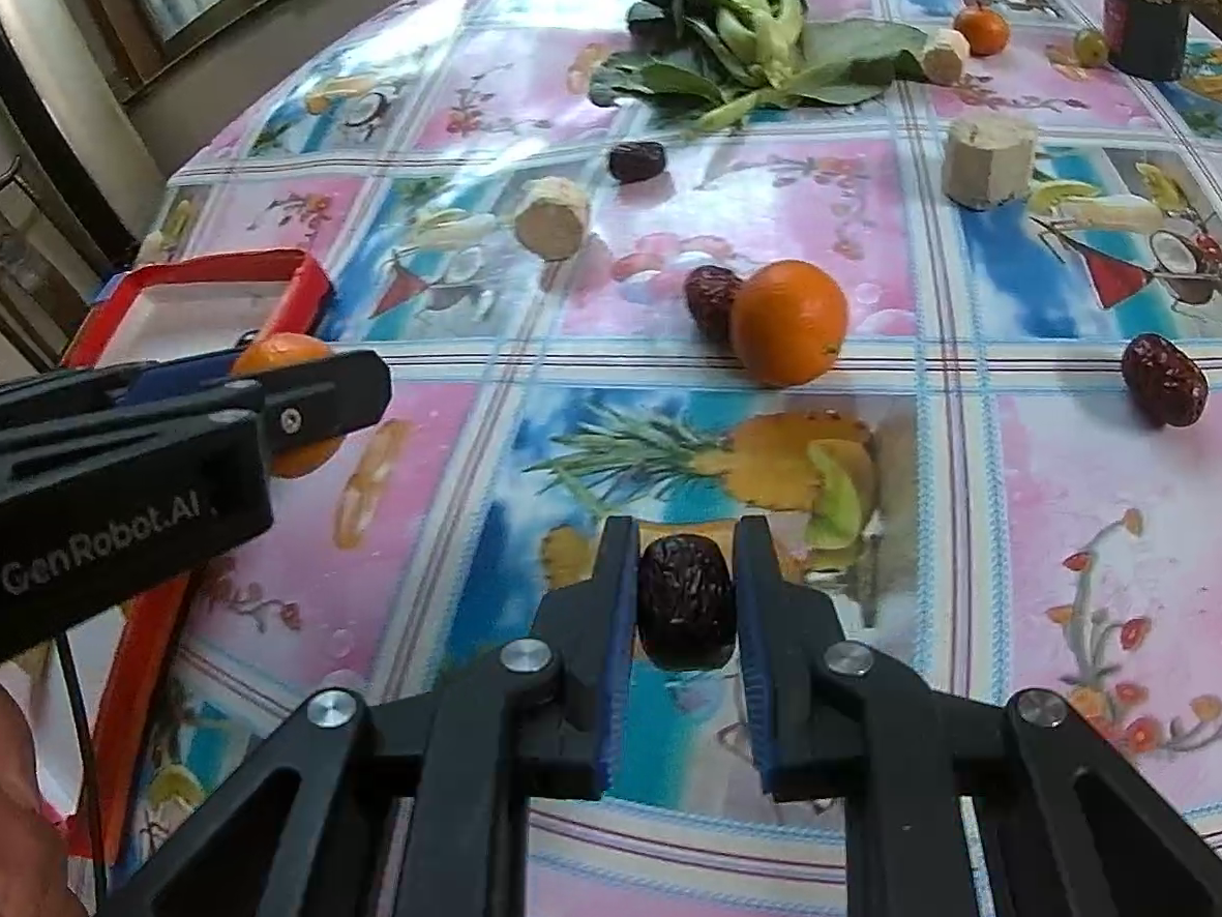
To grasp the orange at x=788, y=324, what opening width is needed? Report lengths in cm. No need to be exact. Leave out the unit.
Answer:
3
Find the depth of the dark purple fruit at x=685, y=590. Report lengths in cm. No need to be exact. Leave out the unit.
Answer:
11
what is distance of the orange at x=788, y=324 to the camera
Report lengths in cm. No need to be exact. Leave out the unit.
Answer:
16
